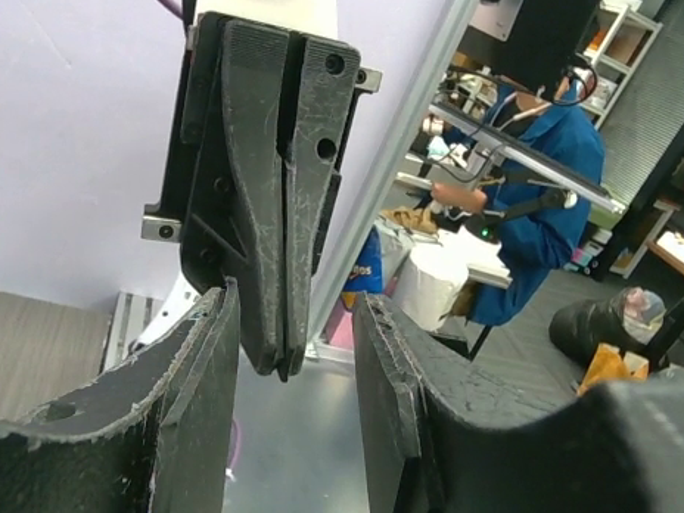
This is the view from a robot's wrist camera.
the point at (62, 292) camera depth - 791 mm
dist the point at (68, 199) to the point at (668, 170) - 4995 mm
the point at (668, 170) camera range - 4705 mm
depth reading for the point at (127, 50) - 662 mm
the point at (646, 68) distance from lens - 5002 mm
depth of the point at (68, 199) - 731 mm
